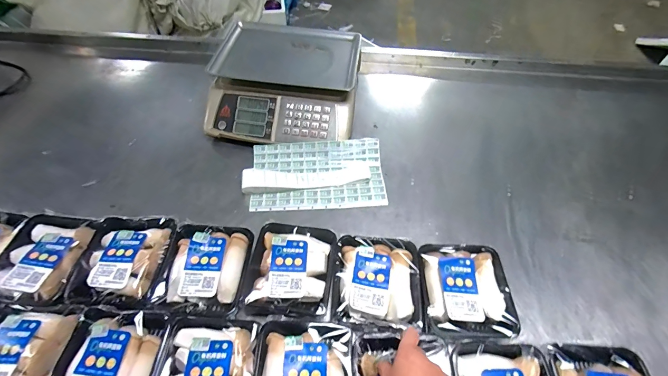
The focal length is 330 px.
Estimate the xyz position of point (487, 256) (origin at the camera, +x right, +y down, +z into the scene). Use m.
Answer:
(0.259, 0.116, 0.550)

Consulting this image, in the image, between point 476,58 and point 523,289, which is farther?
point 476,58

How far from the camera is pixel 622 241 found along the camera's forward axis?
2.062ft

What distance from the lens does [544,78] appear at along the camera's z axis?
91.6cm

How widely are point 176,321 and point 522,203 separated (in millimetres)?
671

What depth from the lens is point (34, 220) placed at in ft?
1.880

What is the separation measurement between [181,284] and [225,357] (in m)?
0.136

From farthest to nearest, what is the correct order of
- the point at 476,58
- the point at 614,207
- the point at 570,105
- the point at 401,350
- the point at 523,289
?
the point at 476,58, the point at 570,105, the point at 614,207, the point at 523,289, the point at 401,350

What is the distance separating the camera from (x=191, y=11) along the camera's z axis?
152.8 centimetres

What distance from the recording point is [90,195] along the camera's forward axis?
0.667 metres

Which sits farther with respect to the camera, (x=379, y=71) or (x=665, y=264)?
(x=379, y=71)

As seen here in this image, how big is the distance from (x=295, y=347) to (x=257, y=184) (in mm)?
326

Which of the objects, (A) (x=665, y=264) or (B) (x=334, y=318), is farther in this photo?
(A) (x=665, y=264)

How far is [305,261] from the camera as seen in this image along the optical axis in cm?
54.6

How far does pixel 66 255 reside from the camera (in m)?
0.541

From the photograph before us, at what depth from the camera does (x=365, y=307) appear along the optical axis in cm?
50.4

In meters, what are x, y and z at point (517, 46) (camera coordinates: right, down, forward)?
(1.295, -0.994, 2.292)

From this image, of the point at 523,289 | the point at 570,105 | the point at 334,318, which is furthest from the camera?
the point at 570,105

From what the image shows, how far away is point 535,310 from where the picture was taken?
54.9 centimetres

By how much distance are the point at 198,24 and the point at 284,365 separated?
4.985 ft

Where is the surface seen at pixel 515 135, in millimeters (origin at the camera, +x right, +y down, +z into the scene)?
(436, -126, 784)

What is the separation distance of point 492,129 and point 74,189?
0.941 m

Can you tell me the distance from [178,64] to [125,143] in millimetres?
325
